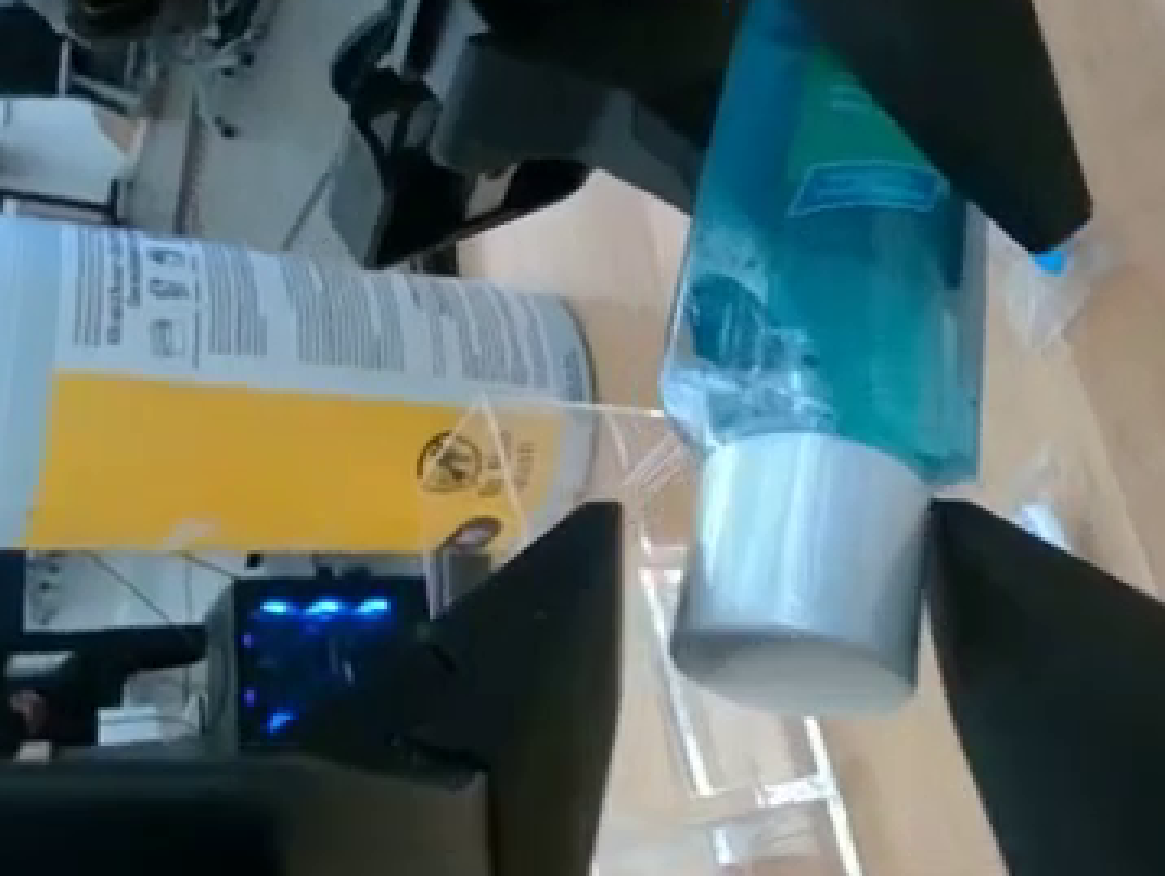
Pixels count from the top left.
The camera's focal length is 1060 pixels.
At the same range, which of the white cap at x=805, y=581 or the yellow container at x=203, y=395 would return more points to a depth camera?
The yellow container
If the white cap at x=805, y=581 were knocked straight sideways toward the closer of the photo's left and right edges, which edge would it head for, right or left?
Right
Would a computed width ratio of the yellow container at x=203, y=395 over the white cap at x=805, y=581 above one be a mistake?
No
